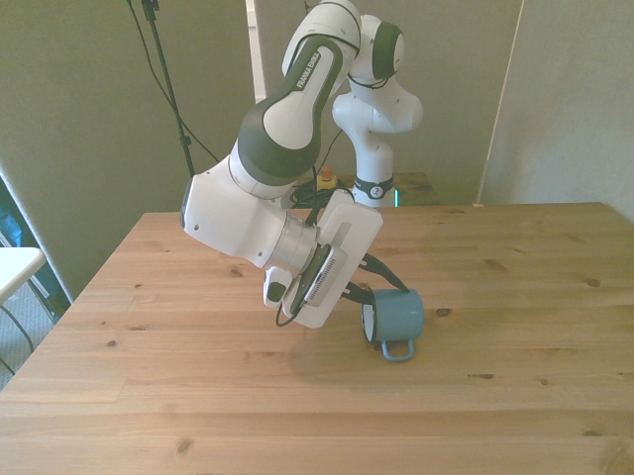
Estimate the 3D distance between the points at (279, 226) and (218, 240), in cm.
8.0
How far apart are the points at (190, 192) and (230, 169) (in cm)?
7.2
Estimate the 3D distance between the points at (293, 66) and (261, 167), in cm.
15.6
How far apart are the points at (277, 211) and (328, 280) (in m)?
0.123
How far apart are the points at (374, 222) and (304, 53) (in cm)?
24.8
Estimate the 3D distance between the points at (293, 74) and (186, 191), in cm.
20.2
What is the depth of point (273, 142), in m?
0.443
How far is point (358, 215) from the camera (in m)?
0.529
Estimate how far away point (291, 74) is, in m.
0.502
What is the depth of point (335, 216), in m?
0.525
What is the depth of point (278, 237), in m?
0.514
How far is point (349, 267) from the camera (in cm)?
55.5
